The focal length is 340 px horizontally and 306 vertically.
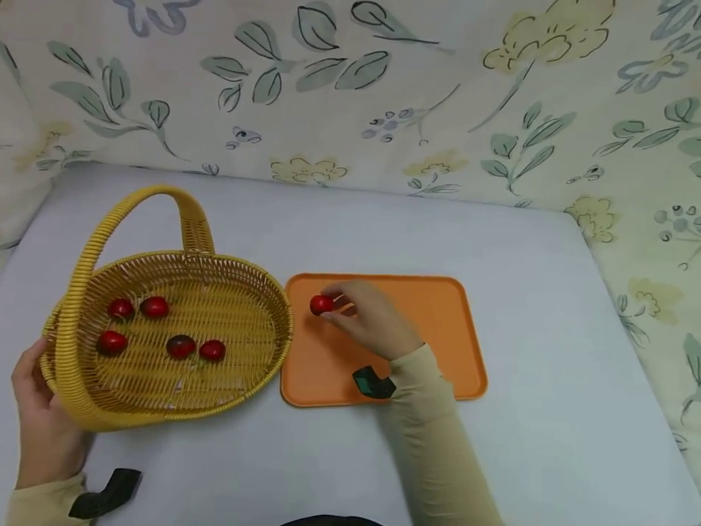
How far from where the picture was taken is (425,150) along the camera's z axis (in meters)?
0.564

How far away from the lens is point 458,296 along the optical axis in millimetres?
567

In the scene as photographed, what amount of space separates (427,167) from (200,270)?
0.421 metres

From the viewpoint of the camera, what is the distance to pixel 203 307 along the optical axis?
19.67 inches

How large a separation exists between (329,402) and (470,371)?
0.717 ft

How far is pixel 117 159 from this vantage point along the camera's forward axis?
23.29 inches

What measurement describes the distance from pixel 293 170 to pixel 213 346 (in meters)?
0.348

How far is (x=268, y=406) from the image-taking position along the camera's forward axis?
17.82 inches

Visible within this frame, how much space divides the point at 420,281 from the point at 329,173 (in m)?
0.269

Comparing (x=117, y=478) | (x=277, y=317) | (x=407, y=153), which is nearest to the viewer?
(x=117, y=478)

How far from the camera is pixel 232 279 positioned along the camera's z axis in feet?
1.672

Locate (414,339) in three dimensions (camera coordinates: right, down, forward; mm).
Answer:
(74, 99, 395)

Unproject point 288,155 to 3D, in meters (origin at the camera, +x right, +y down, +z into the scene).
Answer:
(-0.102, -0.196, 0.564)

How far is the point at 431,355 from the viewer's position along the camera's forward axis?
391 mm

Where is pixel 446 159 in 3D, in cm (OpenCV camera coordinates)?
(16.7, -19.9, 59.0)

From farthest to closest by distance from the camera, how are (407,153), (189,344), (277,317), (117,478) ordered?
(407,153) > (277,317) > (189,344) > (117,478)

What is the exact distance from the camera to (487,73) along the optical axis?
43.1cm

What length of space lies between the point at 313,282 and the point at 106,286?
0.897 ft

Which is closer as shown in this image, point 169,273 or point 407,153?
point 169,273

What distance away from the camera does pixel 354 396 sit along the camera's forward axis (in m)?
0.470

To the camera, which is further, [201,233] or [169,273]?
[169,273]

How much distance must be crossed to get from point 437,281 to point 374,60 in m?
0.370

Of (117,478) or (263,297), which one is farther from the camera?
(263,297)
